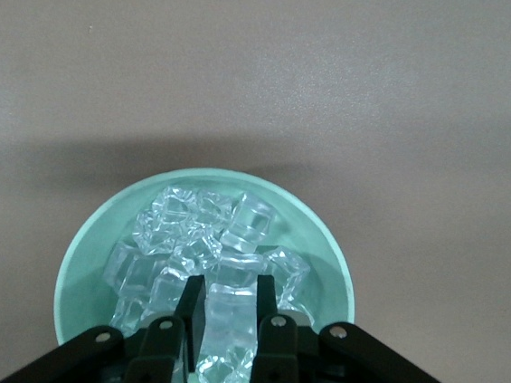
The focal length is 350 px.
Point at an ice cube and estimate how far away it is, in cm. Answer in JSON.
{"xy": [238, 271], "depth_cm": 18.8}
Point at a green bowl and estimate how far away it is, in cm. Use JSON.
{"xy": [85, 301], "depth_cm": 17.0}
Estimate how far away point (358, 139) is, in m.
0.203
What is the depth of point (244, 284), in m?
0.188
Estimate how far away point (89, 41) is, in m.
0.193
